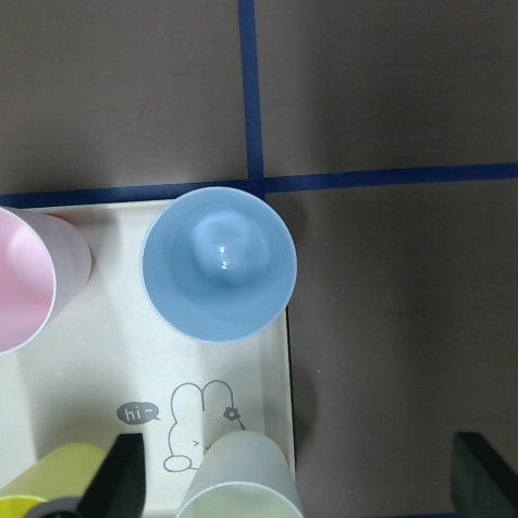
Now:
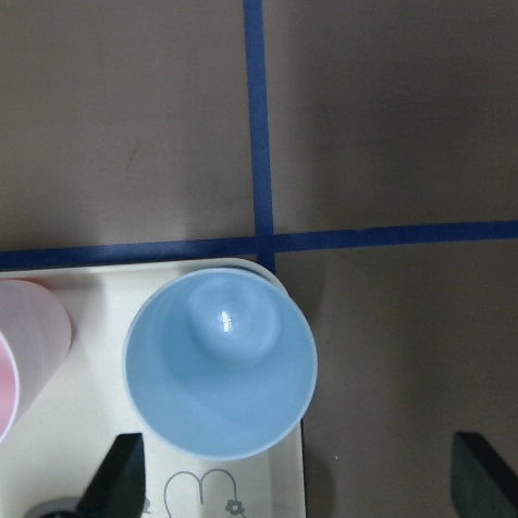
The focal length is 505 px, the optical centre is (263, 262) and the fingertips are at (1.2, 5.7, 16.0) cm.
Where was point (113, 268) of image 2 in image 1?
[127, 204]
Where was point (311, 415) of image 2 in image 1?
[296, 333]
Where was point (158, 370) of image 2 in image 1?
[168, 281]
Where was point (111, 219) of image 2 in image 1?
[124, 164]
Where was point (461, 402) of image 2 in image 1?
[430, 322]
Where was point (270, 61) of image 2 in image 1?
[260, 28]
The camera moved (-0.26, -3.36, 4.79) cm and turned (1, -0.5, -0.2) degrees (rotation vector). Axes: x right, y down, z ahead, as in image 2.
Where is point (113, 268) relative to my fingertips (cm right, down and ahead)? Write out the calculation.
In image 1: (127, 204)
Lens distortion: small
With the camera's turn undone = (127, 204) rotated by (-1, 0.5, 0.2) degrees = (132, 213)
Parallax in y = 213 - 268 = -55 px
Pixels from centre = 213 - 262 = -49 px
Depth = (focal length * move down - pixels from centre * move ahead) / parallax = (505 * (-3.36) - (-49) * 4.79) / (-55) = (-1696.8 - (-234.71)) / (-55) = -1462.09 / (-55) = 26.6 cm
Right of the camera = (x - centre x) * depth / focal length = (113 - 263) * 26.6 / 505 = -7.9 cm
Down from the camera = (y - centre y) * depth / focal length = (268 - 262) * 26.6 / 505 = 0.3 cm
Offset = (right, down, depth) - fingertips = (-7.9, 0.3, 26.6) - (1.2, 5.7, 16.0) = (-9.1, -5.4, 10.6) cm
If I closed now, would that point be between the fingertips? no
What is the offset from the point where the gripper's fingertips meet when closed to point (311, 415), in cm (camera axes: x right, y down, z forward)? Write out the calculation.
In image 1: (296, 333)
Lens distortion: small
With the camera's turn undone = (296, 333) rotated by (-1, 0.5, 0.2) degrees = (300, 342)
Parallax in y = 342 - 415 = -73 px
Pixels from centre = 342 - 262 = 80 px
Depth = (focal length * move down - pixels from centre * move ahead) / parallax = (505 * (-3.36) - 80 * 4.79) / (-73) = (-1696.8 - 383.2) / (-73) = -2080 / (-73) = 28.5 cm
Right of the camera = (x - centre x) * depth / focal length = (311 - 263) * 28.5 / 505 = 2.7 cm
Down from the camera = (y - centre y) * depth / focal length = (415 - 262) * 28.5 / 505 = 8.6 cm
Offset = (right, down, depth) - fingertips = (2.7, 8.6, 28.5) - (1.2, 5.7, 16.0) = (1.5, 2.9, 12.5) cm
If I closed now, would that point be between the fingertips? no
